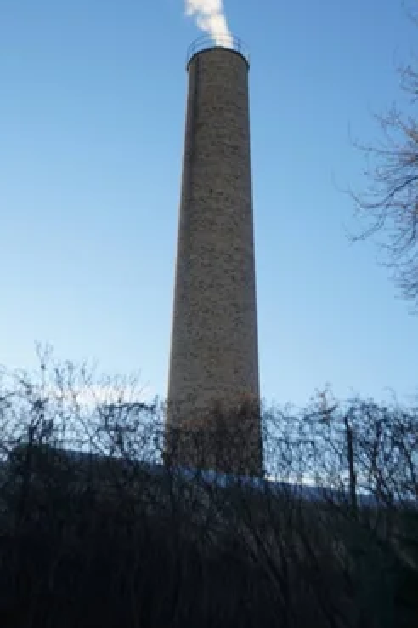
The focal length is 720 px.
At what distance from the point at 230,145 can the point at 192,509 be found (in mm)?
14228

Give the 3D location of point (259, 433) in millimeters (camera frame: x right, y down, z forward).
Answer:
(702, 1661, 10497)

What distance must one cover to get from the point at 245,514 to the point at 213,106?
1534 cm

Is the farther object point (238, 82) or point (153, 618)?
point (238, 82)

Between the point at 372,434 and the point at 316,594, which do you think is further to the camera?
the point at 372,434

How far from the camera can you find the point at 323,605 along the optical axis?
249 inches

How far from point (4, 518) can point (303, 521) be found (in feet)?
10.1

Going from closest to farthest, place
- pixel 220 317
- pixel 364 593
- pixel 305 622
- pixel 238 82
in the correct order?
pixel 364 593, pixel 305 622, pixel 220 317, pixel 238 82

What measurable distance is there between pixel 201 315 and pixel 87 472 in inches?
410

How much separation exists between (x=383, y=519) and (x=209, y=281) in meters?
11.6

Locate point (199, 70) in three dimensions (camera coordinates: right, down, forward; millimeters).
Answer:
(-282, -7492, 21685)

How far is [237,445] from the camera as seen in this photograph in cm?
993

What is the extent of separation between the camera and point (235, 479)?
28.1 feet

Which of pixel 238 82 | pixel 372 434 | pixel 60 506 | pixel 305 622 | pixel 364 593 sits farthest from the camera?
pixel 238 82

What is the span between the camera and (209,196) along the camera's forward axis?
64.2 ft

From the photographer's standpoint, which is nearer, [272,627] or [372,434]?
[272,627]

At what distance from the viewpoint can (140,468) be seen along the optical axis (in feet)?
27.7

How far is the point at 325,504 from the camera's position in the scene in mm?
8338

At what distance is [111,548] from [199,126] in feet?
50.9

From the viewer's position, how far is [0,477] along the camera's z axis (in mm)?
8151

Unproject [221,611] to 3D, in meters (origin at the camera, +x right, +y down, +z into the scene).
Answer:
(0.11, 2.62, 6.76)

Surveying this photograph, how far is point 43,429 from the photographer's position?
8.74 meters

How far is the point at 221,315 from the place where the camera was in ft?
60.3
